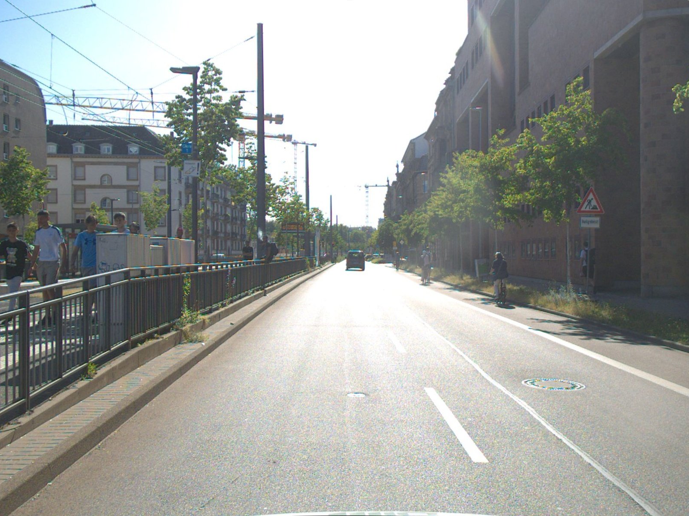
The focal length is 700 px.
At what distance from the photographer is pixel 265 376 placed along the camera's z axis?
29.3 feet

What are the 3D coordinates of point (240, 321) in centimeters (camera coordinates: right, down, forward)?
(-220, 128, 1462)

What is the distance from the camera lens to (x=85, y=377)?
697 cm

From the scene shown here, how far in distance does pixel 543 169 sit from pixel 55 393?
650 inches

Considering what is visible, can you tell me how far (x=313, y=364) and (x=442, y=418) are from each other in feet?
11.4

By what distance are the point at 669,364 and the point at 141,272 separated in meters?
7.78

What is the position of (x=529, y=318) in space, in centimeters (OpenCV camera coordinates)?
(469, 146, 1762)

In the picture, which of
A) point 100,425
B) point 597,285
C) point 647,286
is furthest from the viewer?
point 597,285

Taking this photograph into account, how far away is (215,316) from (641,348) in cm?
798

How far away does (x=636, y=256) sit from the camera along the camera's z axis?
26.3m

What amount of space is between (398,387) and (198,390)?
92.7 inches

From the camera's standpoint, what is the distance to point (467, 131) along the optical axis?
6384 cm

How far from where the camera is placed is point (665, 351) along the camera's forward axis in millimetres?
11888

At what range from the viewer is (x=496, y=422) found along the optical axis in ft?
21.6

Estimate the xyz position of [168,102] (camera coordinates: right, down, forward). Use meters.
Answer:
(-4.26, -3.60, 16.84)

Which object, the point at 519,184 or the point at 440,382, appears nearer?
the point at 440,382

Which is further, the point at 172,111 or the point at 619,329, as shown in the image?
the point at 172,111

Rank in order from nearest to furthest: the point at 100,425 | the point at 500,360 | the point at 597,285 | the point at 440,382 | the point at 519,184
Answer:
1. the point at 100,425
2. the point at 440,382
3. the point at 500,360
4. the point at 597,285
5. the point at 519,184

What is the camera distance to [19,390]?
5524 mm

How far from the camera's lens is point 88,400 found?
264 inches

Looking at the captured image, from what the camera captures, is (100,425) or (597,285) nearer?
(100,425)

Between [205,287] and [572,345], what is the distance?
6.90 meters

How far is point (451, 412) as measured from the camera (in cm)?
707
